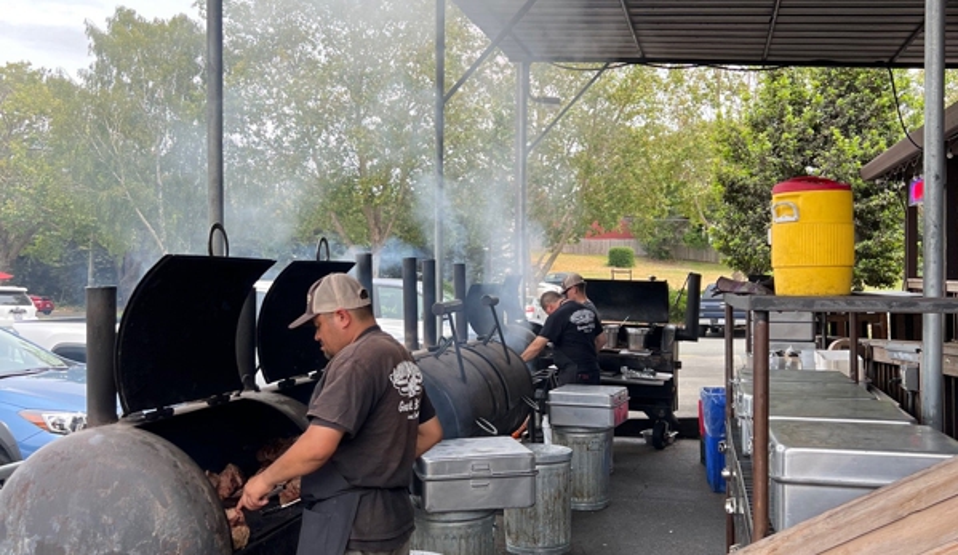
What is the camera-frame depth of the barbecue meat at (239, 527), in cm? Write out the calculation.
Opposite edges: (234, 506), (243, 548)
Physical size across the view ≈ 17.8 cm
Apparent size = √((243 - 234)² + (548 - 506)²) = 43 px
Focal length ≈ 970 px
Depth = focal length · physical size / apparent size = 970 · 17.8 / 43 = 401.5 cm
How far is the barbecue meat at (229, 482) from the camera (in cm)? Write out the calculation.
Opposite edges: (228, 463), (227, 501)
Physical size across the view ≈ 17.6 cm
Apparent size = √((228 - 227)² + (501 - 463)²) = 38 px
Depth = focal length · physical size / apparent size = 970 · 17.6 / 38 = 449.3 cm
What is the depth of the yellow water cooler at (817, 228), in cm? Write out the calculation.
Opposite edges: (812, 176), (812, 295)
Physical size across the view ≈ 35.7 cm
Apparent size = 295 - 176 = 119 px
Depth = focal length · physical size / apparent size = 970 · 35.7 / 119 = 291.0 cm
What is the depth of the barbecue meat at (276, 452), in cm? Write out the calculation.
Opposite edges: (259, 466), (297, 436)
Physical size across the view ≈ 25.0 cm
Apparent size = √((297 - 259)² + (466 - 436)²) = 48 px
Depth = focal length · physical size / apparent size = 970 · 25.0 / 48 = 505.2 cm
